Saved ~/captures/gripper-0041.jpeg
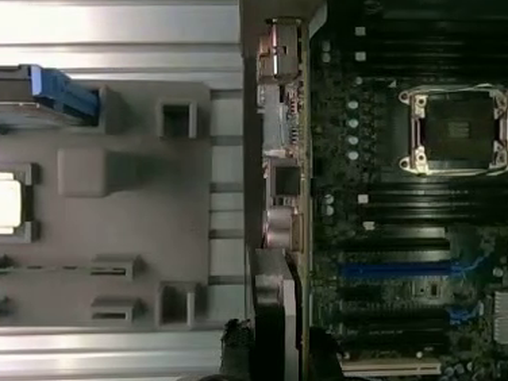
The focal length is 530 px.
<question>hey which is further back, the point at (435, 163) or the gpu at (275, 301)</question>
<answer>the point at (435, 163)</answer>
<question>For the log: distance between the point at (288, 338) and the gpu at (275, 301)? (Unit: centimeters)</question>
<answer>1.1 cm</answer>
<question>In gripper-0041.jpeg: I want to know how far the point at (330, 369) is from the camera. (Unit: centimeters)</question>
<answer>12.5 cm</answer>
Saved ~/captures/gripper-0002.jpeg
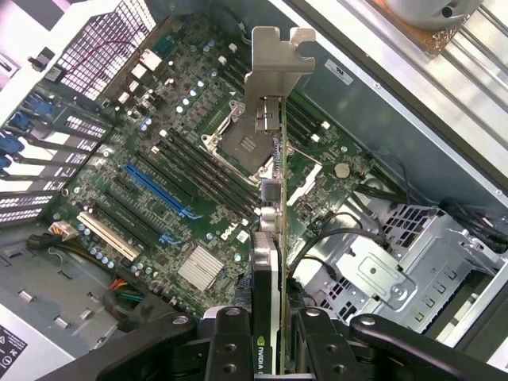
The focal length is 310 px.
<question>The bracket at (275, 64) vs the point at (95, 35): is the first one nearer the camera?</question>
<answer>yes</answer>
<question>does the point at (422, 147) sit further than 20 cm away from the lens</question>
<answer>yes</answer>
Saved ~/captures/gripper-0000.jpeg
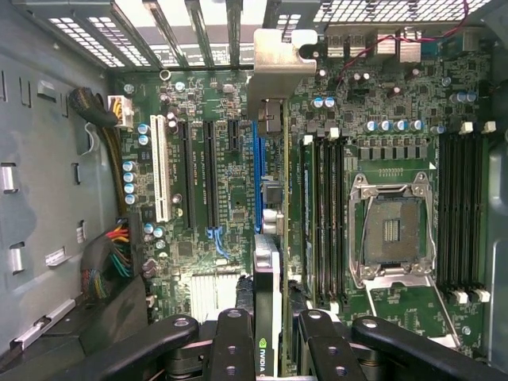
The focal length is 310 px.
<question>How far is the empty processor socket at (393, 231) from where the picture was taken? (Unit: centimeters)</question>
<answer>27.5 cm</answer>
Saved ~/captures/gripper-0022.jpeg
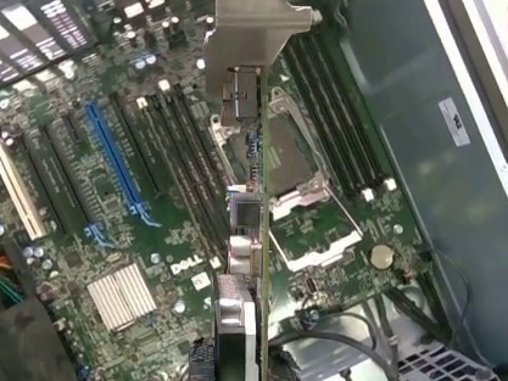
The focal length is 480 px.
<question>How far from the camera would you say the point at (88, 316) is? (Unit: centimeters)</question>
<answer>37.9 cm</answer>
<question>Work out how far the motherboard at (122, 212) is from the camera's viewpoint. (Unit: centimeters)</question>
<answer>38.4 cm</answer>
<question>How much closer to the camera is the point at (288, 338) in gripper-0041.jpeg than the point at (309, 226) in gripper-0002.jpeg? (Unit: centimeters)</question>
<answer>26.5 cm</answer>
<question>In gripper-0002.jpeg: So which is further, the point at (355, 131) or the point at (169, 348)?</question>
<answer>the point at (355, 131)</answer>
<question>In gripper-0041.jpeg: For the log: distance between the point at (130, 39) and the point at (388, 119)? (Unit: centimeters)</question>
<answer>22.6 cm</answer>
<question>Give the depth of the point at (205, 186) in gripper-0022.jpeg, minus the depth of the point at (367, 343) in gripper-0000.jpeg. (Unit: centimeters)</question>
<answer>29.9 cm</answer>
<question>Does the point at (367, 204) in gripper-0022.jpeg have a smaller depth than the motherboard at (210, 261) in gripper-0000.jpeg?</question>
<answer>no</answer>
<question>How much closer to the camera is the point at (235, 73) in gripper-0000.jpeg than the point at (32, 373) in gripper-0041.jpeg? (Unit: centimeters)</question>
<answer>19.5 cm</answer>
